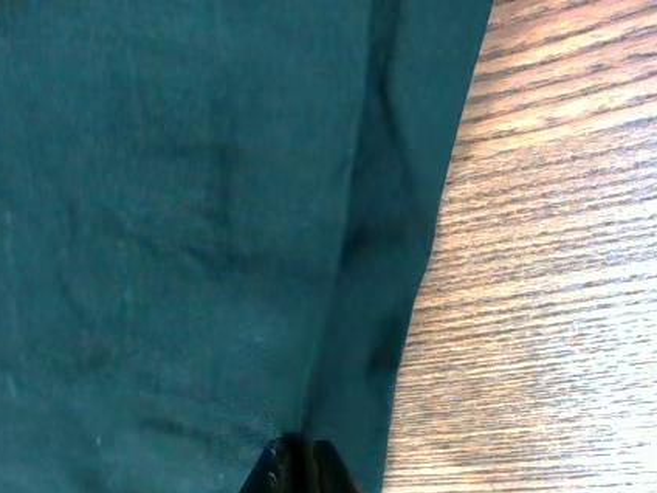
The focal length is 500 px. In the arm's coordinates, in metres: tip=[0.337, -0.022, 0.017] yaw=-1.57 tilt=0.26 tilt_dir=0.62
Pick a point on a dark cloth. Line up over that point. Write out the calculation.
Dark cloth: at (132, 177)
Where the gripper would land: (326, 395)
Offset right in the image: about -0.048 m
Offset up in the image: about 0.052 m
Image right, in the arm's axes = (cos(yaw), sin(yaw)) = (cos(-1.57), sin(-1.57)) = (0.001, -1.000)
Image up, in the arm's axes = (-sin(yaw), cos(yaw)) = (1.000, 0.001)
Move = offset right * image right + offset up * image up = -0.048 * (0.001, -1.000) + 0.052 * (1.000, 0.001) = (0.052, 0.048) m
New position = tip + move = (0.337, -0.022) + (0.052, 0.048) = (0.389, 0.026) m
Distance to move = sqrt(0.052^2 + 0.048^2) = 0.071 m
Already lined up (within 0.02 m)? 0.071 >= 0.02, so no
